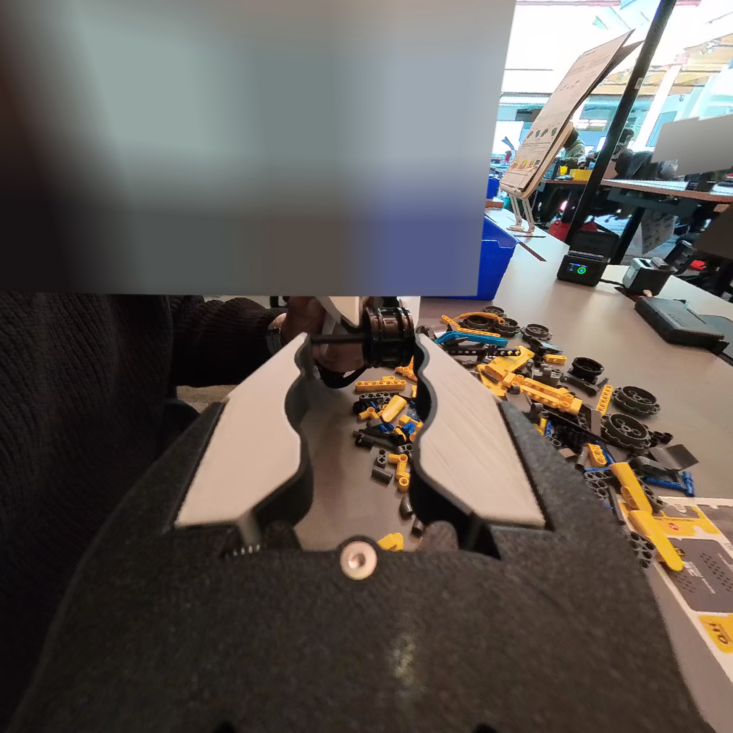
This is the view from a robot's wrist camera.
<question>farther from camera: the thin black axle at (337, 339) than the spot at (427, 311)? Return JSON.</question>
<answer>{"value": false}</answer>
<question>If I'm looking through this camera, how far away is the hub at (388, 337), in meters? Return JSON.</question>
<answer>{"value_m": 0.144}</answer>
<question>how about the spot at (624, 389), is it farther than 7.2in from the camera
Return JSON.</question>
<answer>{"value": true}</answer>
